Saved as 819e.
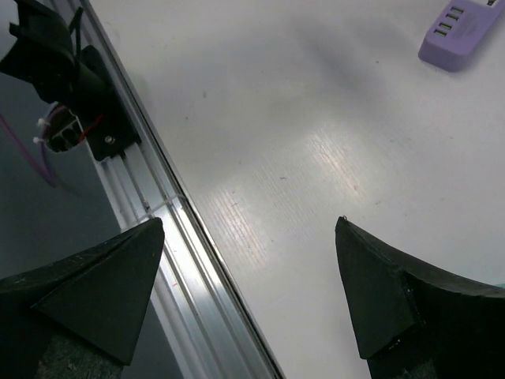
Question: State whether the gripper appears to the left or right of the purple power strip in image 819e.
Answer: left

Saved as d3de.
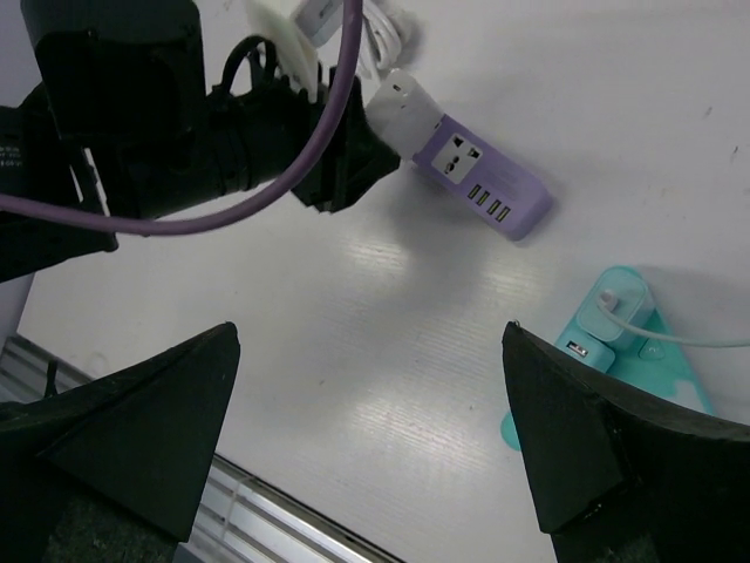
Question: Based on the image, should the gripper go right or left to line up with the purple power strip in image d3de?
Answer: right

